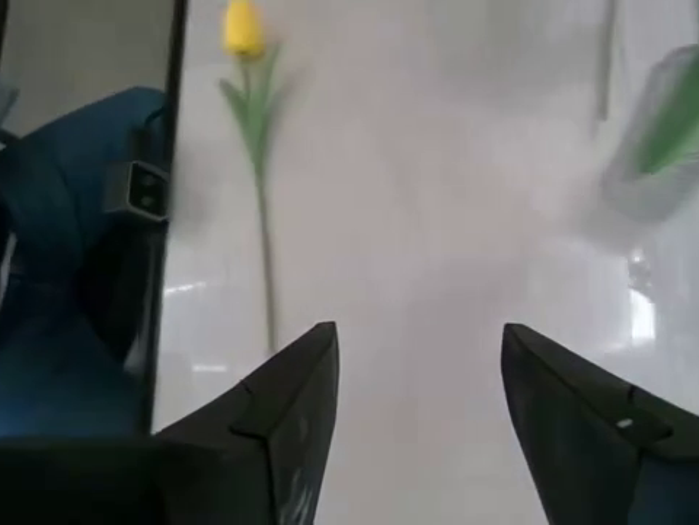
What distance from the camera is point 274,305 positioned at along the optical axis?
38.6cm

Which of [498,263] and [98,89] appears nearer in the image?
[498,263]

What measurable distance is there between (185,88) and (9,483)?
0.480 metres

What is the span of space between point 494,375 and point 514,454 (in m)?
0.053

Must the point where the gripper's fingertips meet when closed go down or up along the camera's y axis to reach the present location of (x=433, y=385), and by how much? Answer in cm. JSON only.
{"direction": "down", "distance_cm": 6.9}

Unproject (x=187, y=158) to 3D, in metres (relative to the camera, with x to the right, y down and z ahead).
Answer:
(-0.150, -0.096, 0.443)

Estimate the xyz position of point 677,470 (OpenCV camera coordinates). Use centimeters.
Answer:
(3.7, 2.3, 4.9)

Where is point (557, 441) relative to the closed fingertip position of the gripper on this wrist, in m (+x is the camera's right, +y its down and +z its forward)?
(0.018, 0.011, -0.031)

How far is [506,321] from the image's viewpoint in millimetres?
324

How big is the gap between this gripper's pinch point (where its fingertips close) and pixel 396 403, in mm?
245

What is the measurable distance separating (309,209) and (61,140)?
0.530 m

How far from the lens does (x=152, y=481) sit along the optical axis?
35mm

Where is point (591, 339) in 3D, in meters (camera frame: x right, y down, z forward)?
(0.162, 0.051, 0.303)

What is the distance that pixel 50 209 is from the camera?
27.12 inches

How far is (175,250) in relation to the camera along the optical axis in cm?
42.8

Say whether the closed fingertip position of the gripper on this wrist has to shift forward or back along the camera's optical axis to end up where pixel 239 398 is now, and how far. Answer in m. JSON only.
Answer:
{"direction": "back", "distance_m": 0.040}

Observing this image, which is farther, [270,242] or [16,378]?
[16,378]

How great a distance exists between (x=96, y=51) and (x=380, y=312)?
1.866 metres

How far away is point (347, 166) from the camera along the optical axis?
38.8 centimetres

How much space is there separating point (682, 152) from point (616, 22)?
0.112 m

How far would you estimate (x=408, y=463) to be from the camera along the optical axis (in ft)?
1.076

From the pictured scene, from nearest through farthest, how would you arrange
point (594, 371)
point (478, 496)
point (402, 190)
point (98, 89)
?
point (594, 371) < point (478, 496) < point (402, 190) < point (98, 89)

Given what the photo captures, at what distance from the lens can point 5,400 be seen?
0.583 meters

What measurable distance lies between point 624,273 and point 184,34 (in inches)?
17.80

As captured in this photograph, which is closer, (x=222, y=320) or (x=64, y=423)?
(x=222, y=320)

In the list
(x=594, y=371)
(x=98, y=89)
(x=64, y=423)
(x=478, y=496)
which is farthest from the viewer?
(x=98, y=89)

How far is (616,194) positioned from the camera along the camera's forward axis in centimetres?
31.4
